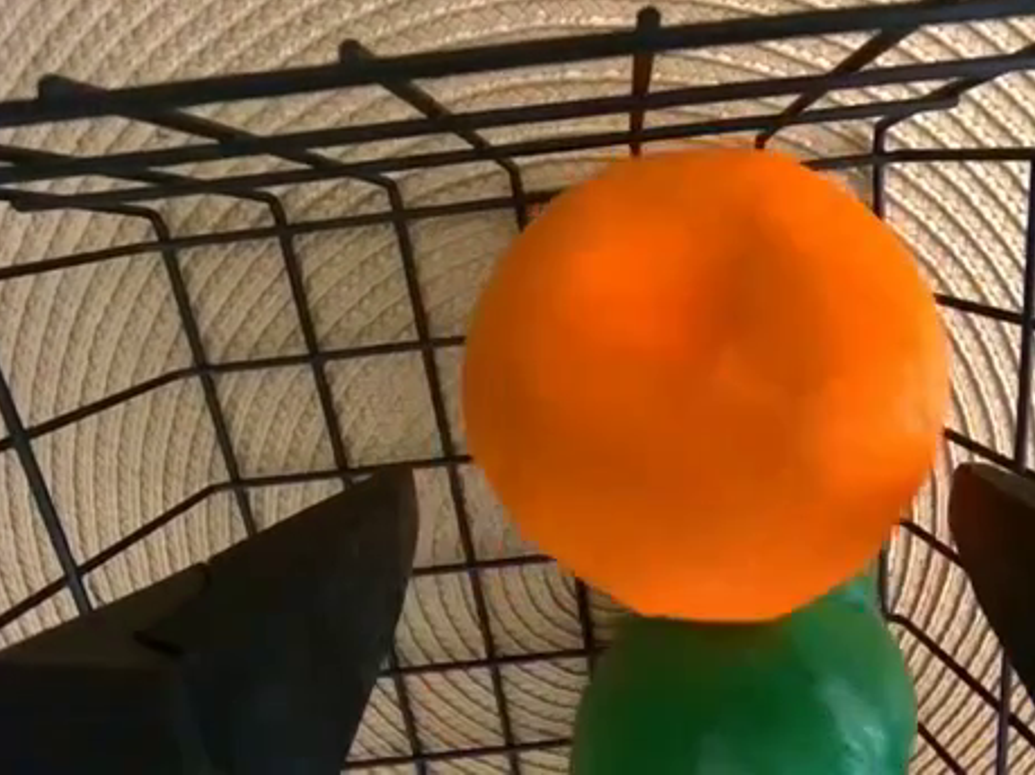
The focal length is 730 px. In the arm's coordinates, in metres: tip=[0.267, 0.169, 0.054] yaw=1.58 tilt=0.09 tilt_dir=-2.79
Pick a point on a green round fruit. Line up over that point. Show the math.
Green round fruit: at (774, 697)
Going straight down, the gripper lands at: (695, 494)
Gap right in the picture ≈ 0.015 m
Gap up in the picture ≈ -0.041 m
Picture right, in the arm's axes = (cos(yaw), sin(yaw)) = (cos(1.58), sin(1.58)) = (-0.009, 1.000)
Picture up, in the arm's axes = (-sin(yaw), cos(yaw)) = (-1.000, -0.009)
Move = gap right × picture right + gap up × picture up = 0.015 × (-0.009, 1.000) + (-0.041) × (-1.000, -0.009) = (0.041, 0.015) m
Goal = tip + move = (0.267, 0.169) + (0.041, 0.015) = (0.308, 0.184) m
Length of the move = √(0.041² + 0.015²) = 0.044 m
Lined up before moving (within 0.02 m)? 0.044 ≥ 0.02, so no
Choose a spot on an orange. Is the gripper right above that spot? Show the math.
Orange: at (704, 381)
Going straight down, the gripper lands at: (695, 494)
Gap right in the picture ≈ 0.000 m
Gap up in the picture ≈ 0.017 m
Picture right, in the arm's axes = (cos(yaw), sin(yaw)) = (cos(1.58), sin(1.58)) = (-0.009, 1.000)
Picture up, in the arm's axes = (-sin(yaw), cos(yaw)) = (-1.000, -0.009)
Move = gap right × picture right + gap up × picture up = 0.000 × (-0.009, 1.000) + 0.017 × (-1.000, -0.009) = (-0.017, 0.000) m
Goal = tip + move = (0.267, 0.169) + (-0.017, 0.000) = (0.250, 0.169) m
Length of the move = √((-0.017)² + 0.000²) = 0.017 m
Lined up (within 0.02 m)? 0.017 < 0.02, so yes
